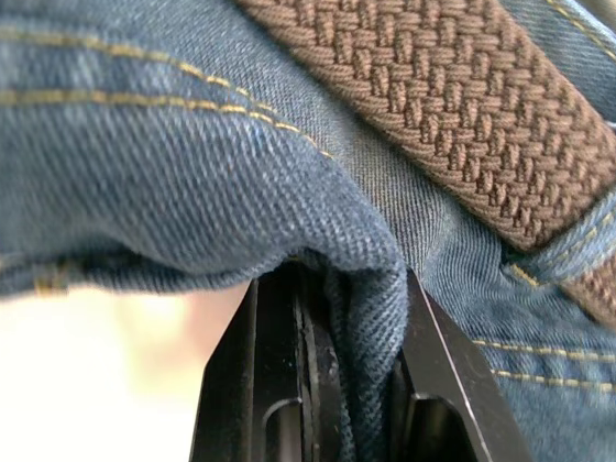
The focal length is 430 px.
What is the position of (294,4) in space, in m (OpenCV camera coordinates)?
(-0.002, -0.037, 0.069)

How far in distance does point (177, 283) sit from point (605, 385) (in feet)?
0.302

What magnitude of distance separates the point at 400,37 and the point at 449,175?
0.087 ft

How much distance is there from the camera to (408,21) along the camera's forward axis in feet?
0.233

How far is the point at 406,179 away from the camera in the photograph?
0.086 m

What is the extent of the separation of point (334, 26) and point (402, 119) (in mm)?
20

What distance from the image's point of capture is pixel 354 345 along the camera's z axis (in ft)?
0.208

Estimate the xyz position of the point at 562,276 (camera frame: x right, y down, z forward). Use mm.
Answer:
(53, 9, 90)

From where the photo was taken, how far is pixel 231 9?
6.9cm

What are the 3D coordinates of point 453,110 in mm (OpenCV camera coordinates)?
(26, -21, 77)

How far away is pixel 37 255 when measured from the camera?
6.4 centimetres

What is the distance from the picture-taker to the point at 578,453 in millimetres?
94

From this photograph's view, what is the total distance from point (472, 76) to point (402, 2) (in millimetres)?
18

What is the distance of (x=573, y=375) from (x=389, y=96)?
0.235 ft

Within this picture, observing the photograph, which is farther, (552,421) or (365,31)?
(552,421)

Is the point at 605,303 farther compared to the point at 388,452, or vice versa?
the point at 605,303

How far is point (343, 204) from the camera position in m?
0.062

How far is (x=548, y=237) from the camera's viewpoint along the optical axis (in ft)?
0.285

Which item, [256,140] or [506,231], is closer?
[256,140]

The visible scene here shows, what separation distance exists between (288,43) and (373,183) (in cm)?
3.0

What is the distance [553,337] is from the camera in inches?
3.79
